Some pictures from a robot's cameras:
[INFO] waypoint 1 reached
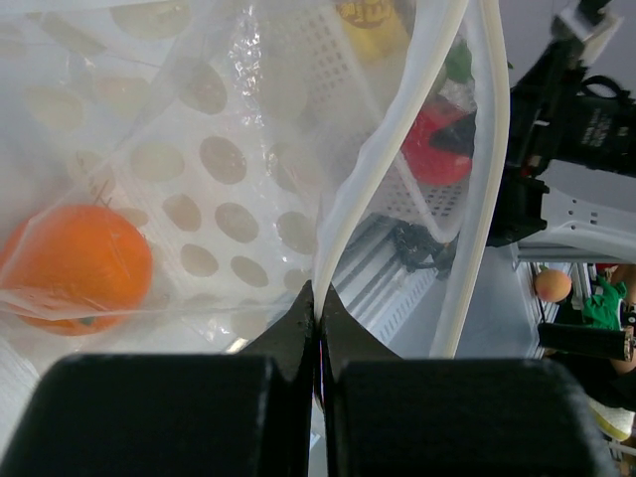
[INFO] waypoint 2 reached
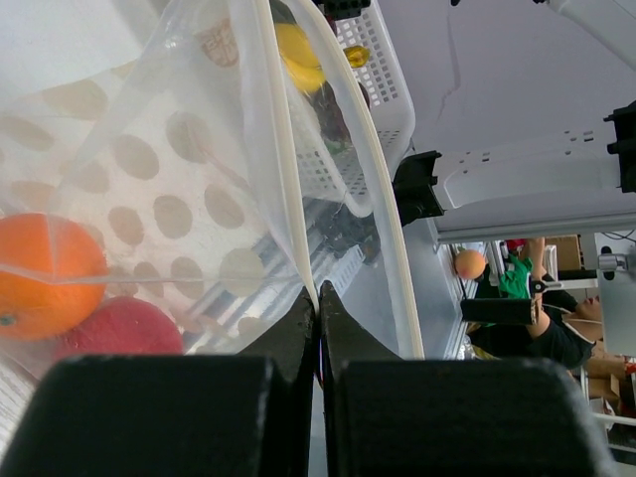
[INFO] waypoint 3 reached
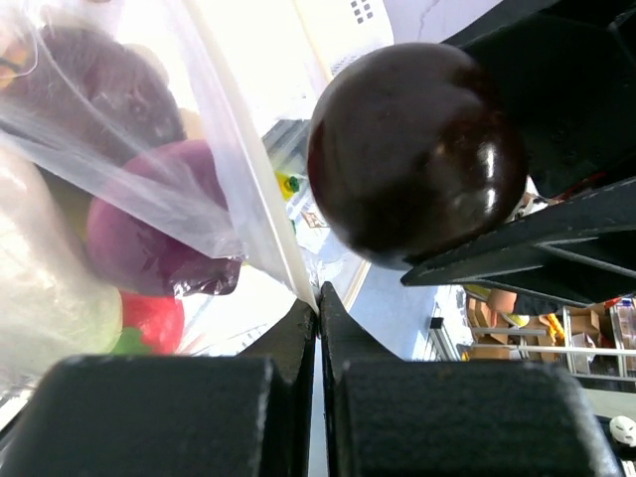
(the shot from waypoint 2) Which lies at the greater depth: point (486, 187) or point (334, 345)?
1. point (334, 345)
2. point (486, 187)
2
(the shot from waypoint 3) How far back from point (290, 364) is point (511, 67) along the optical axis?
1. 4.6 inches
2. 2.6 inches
2
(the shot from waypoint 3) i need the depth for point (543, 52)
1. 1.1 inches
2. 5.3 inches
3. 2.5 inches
2
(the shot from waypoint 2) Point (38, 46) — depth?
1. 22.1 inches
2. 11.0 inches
2
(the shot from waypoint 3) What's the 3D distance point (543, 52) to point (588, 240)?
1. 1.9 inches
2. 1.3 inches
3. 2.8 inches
3
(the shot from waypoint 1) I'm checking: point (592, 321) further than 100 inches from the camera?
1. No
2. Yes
1
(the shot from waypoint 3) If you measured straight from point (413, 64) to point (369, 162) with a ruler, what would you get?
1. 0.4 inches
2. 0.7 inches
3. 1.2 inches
3
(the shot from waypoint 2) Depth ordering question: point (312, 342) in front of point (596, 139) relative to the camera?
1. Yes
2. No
1
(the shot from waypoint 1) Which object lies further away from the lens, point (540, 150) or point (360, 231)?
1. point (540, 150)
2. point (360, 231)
2
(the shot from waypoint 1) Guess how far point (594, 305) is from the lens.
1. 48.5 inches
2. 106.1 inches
1
